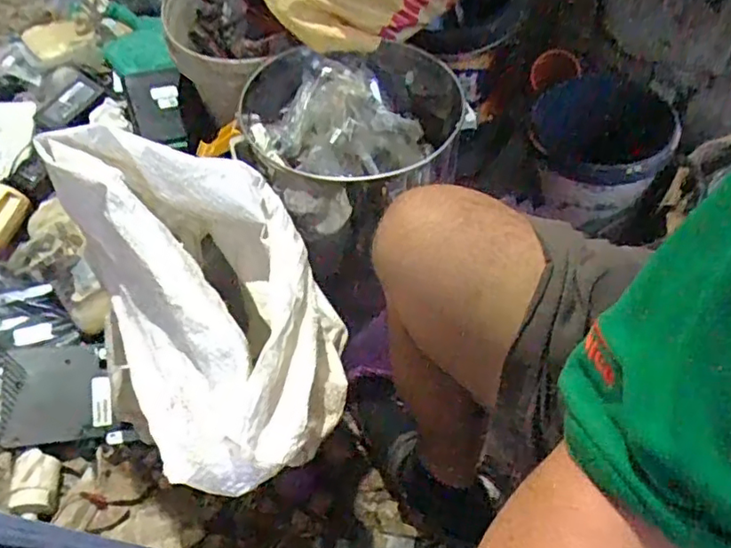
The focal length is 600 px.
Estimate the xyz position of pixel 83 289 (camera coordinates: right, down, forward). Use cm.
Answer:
(-43.8, 2.3, 93.3)

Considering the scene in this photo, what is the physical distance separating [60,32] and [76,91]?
0.623 feet

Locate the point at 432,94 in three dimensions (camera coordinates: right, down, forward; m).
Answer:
(0.098, -0.263, 0.880)

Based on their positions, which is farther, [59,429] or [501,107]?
[501,107]

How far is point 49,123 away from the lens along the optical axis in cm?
107.2

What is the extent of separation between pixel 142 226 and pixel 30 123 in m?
0.69

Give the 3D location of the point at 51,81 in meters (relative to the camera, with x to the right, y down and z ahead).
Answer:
(-0.590, -0.362, 1.131)

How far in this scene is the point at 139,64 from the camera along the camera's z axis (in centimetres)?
115.2

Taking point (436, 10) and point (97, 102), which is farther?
point (97, 102)

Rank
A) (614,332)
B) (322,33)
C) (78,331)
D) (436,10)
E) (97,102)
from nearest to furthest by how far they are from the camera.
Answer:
1. (614,332)
2. (322,33)
3. (436,10)
4. (78,331)
5. (97,102)

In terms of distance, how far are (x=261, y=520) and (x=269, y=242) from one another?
434 mm

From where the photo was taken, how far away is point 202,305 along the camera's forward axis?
53.9 cm

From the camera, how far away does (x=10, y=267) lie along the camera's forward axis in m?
0.98

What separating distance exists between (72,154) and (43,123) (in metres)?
0.57

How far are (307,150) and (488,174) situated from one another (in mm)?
431

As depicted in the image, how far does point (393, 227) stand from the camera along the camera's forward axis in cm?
50.9

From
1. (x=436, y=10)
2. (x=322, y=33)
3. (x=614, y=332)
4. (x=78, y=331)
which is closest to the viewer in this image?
(x=614, y=332)

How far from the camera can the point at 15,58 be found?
114.2cm

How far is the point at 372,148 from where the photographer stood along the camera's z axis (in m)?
0.80

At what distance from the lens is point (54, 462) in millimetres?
861

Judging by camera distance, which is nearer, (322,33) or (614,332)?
(614,332)

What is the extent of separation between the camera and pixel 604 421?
26.7cm

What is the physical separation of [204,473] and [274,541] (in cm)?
46.2
